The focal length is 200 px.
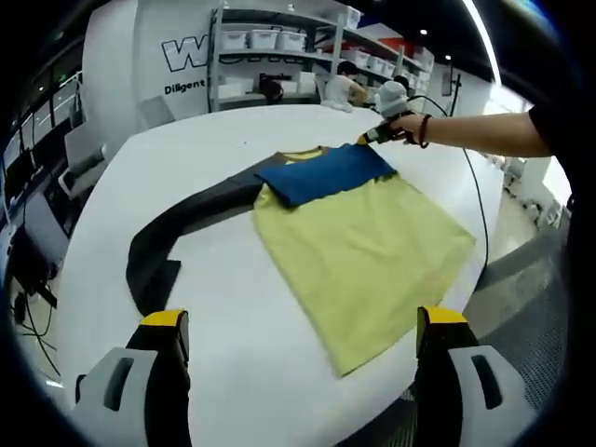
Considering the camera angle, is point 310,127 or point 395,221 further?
point 310,127

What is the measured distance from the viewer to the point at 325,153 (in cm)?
43.9

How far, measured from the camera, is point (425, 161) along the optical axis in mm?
565

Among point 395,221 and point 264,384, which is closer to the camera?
point 264,384

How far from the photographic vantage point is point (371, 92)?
2533 mm

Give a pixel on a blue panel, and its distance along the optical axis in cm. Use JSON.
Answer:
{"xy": [326, 174], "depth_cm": 35.2}

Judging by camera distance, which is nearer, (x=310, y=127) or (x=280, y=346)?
(x=280, y=346)

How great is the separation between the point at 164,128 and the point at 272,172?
30.46 inches

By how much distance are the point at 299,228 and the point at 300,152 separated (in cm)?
26.7

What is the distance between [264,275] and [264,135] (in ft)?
1.567

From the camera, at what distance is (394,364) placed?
0.464 feet

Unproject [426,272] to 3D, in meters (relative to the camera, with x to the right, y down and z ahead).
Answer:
(0.169, 0.067, 0.226)

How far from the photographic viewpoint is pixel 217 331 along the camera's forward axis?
0.157 metres

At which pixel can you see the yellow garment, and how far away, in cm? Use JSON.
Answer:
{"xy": [368, 256], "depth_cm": 24.1}

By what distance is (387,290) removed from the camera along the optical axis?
206 millimetres

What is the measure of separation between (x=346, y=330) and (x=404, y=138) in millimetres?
424

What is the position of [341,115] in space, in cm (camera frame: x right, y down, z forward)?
(21.1, -58.4, 93.8)

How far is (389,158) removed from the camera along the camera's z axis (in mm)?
518

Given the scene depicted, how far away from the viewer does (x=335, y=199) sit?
0.324m

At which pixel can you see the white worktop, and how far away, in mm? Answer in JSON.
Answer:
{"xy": [140, 168], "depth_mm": 387}

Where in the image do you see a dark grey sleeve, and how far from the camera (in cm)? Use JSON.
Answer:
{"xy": [177, 233], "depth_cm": 23.4}
